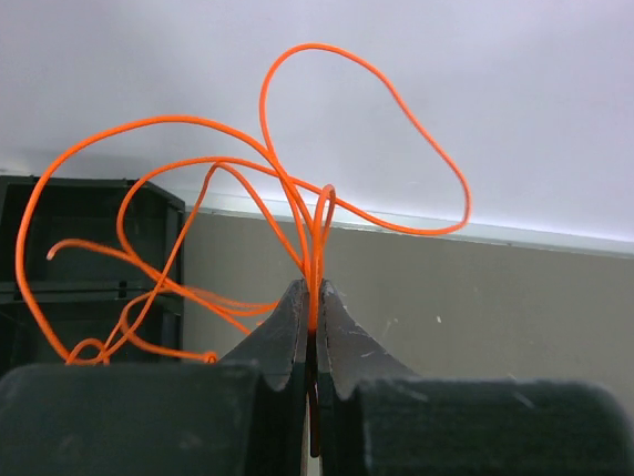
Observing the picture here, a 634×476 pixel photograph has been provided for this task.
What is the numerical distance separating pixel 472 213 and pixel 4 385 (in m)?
0.650

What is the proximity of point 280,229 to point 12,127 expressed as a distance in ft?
1.037

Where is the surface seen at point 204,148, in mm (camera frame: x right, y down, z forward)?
(-127, -101, 485)

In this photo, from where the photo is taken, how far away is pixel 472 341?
0.577 meters

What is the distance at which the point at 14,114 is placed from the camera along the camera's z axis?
0.424 meters

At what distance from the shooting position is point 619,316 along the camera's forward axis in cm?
65.9

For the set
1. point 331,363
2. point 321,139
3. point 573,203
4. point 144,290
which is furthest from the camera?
point 573,203

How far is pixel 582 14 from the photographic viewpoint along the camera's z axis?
0.323 metres

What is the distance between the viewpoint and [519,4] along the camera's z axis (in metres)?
0.314

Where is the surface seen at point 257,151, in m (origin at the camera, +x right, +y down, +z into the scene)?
(-0.068, -0.099, 0.492)

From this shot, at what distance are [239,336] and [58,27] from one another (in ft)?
1.137

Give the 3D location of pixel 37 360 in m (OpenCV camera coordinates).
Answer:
(-0.290, 0.126, 0.440)

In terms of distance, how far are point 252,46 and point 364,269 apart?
0.322 metres

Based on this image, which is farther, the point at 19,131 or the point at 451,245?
the point at 451,245

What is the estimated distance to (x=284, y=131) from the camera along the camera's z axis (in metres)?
0.451

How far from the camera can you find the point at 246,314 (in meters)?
0.507

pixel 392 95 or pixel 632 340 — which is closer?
pixel 392 95

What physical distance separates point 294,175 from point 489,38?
0.263 metres

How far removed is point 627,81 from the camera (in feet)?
1.273

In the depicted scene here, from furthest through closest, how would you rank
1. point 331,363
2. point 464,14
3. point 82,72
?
point 82,72 → point 464,14 → point 331,363

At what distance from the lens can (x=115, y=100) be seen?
408 millimetres

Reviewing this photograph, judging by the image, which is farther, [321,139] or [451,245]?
[451,245]

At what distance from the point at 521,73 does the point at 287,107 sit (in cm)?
21.2
